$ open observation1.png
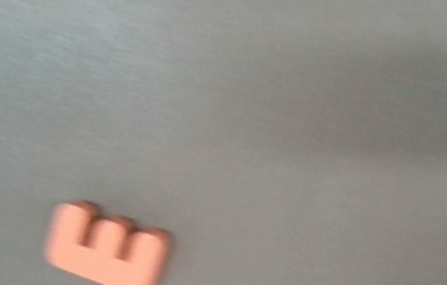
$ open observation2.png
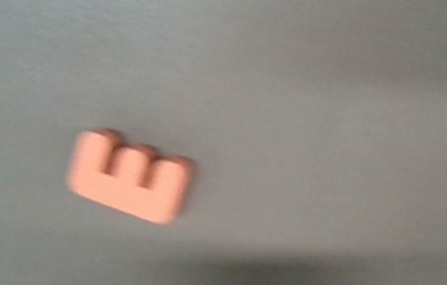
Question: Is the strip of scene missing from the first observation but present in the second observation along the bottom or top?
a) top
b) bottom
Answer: b)

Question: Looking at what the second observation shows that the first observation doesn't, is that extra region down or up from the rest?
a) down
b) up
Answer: a)

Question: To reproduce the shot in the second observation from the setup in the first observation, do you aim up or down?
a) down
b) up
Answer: a)

